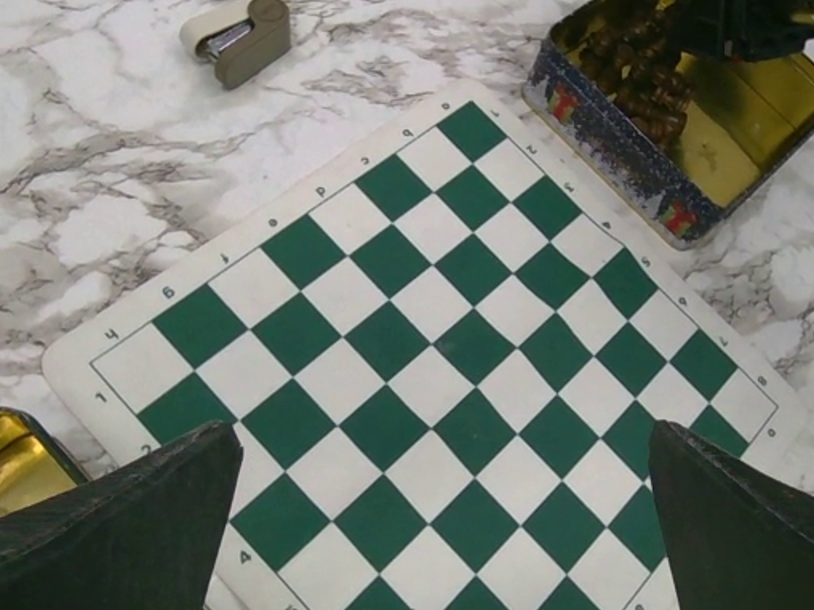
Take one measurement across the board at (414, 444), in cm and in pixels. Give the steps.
Actual span ≈ 32.7 cm
Endpoints: (244, 601), (636, 241)
Span in the image = sqrt((636 - 244)^2 + (601 - 241)^2) = 532 px
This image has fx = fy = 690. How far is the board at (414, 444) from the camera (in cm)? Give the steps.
Distance = focal length * actual span / span in the image = 690 * 32.7 / 532 = 42.4 cm
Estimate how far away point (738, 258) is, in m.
0.495
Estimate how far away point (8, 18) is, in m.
0.420
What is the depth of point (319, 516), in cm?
36.3
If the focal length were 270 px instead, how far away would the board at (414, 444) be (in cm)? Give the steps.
Distance = focal length * actual span / span in the image = 270 * 32.7 / 532 = 16.6 cm
